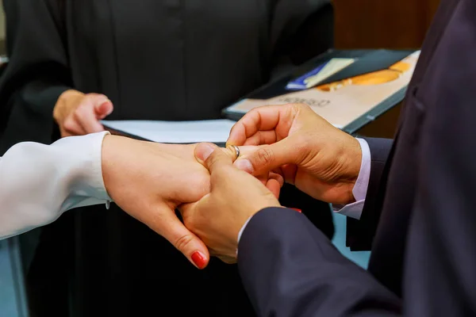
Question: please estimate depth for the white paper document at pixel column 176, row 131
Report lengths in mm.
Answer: 979 mm

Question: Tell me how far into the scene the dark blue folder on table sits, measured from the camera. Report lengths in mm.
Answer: 1045 mm

